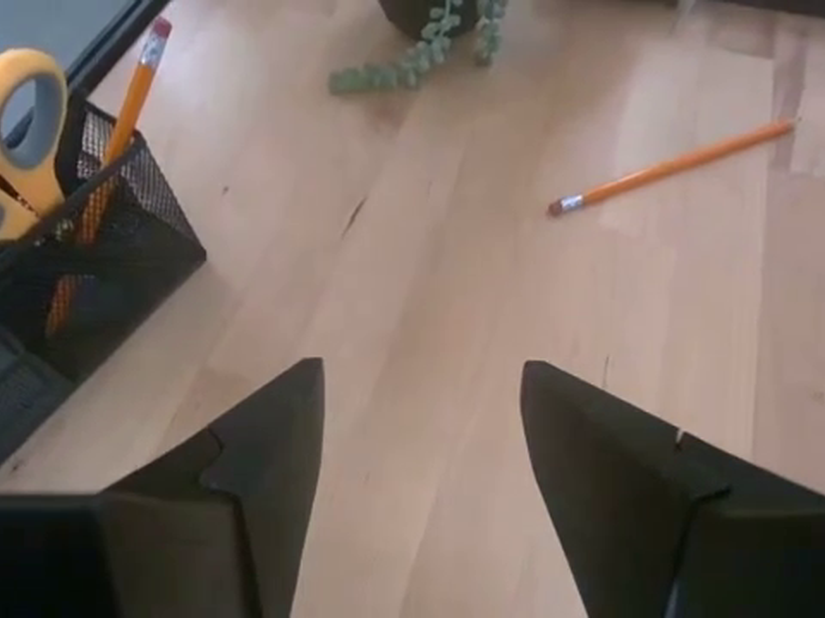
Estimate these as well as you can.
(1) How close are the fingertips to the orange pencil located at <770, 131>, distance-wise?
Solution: I'd put it at 39 centimetres.
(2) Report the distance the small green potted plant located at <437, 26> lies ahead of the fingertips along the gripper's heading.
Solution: Around 33 centimetres forward.
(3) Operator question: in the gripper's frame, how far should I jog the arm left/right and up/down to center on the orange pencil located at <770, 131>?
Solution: Go 25 centimetres right and 4 centimetres up.
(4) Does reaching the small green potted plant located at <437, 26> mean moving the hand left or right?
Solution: My answer: right.
